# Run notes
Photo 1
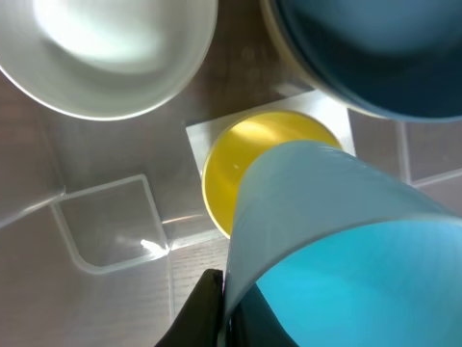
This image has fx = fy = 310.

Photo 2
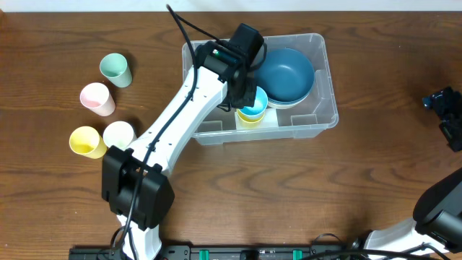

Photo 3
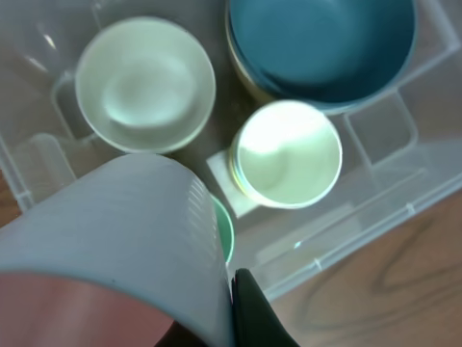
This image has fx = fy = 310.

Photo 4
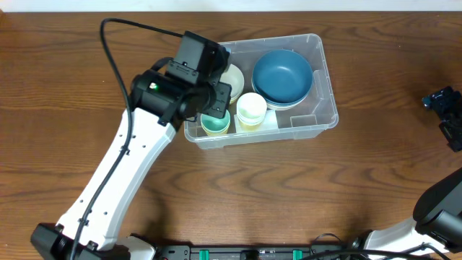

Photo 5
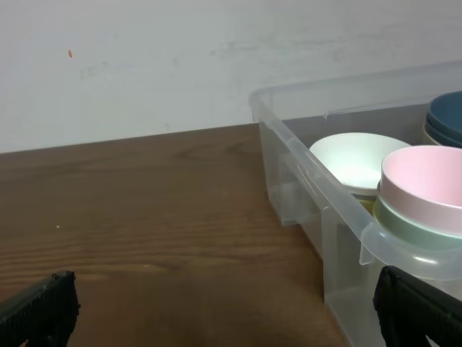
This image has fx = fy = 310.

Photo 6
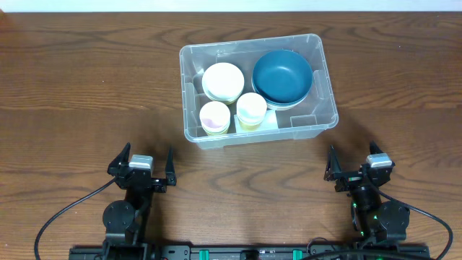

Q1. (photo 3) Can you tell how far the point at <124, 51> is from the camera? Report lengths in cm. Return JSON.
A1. {"estimate_cm": 28.9}

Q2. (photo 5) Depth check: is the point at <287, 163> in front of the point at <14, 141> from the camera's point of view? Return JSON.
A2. {"estimate": true}

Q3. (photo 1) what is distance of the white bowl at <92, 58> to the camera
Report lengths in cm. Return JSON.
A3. {"estimate_cm": 19.9}

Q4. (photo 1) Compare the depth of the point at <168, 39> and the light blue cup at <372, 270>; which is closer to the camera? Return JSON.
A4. {"estimate": "light blue cup at <372, 270>"}

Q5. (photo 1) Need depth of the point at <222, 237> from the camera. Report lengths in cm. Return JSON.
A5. {"estimate_cm": 26.1}

